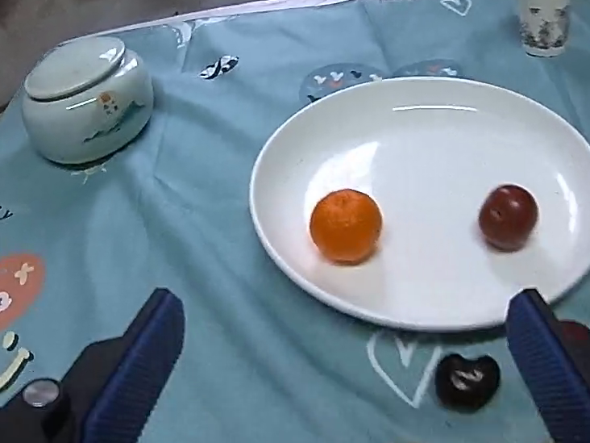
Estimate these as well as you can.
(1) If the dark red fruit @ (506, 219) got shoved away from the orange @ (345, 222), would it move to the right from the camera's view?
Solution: Yes.
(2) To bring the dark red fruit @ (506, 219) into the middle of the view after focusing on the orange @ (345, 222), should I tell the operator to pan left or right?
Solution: Right.
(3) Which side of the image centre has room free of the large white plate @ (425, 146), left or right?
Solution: Left.
